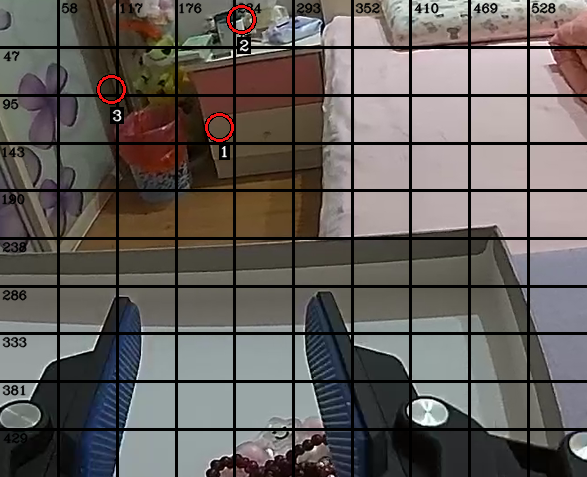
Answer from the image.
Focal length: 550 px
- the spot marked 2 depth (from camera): 1.822 m
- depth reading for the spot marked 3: 2.124 m
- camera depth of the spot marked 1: 1.910 m
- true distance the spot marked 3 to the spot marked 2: 0.664 m
